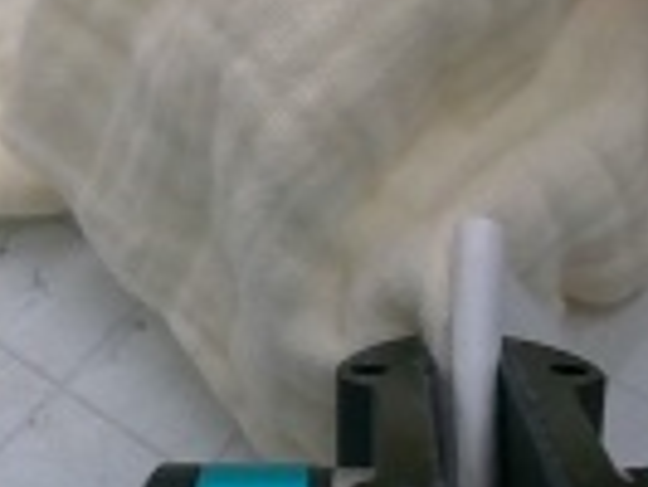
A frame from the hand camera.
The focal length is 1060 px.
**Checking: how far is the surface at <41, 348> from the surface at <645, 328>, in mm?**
Approximately 79 millimetres

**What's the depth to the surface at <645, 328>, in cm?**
Approximately 13.3 centimetres

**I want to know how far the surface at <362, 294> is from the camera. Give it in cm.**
Approximately 11.0 centimetres

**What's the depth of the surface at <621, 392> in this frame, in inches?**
Approximately 5.0 inches

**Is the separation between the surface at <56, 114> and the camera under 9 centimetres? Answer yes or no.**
No

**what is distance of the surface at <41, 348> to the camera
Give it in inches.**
Approximately 5.6 inches

